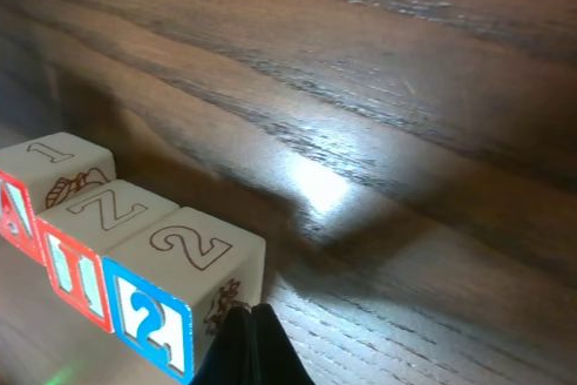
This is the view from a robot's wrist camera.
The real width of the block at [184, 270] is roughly 41 millimetres.
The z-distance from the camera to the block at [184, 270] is 87 millimetres.
